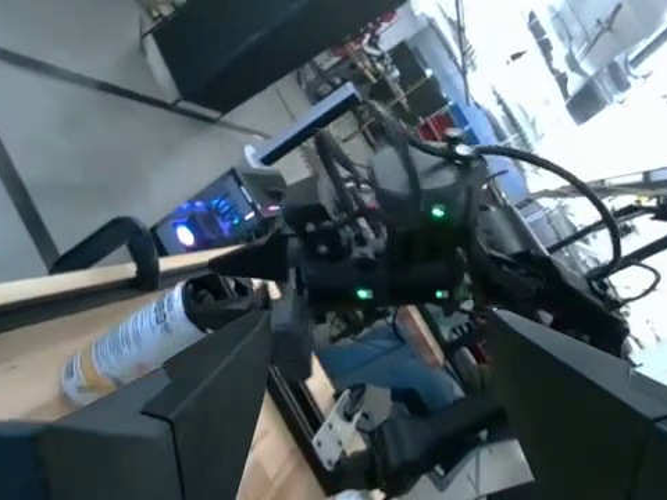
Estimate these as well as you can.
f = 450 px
(1) how should the end effector move to reach the can located at (129, 352), relative to itself
[centimeters]
Solution: Left by 18.8 cm, down by 14.7 cm, forward by 22.2 cm
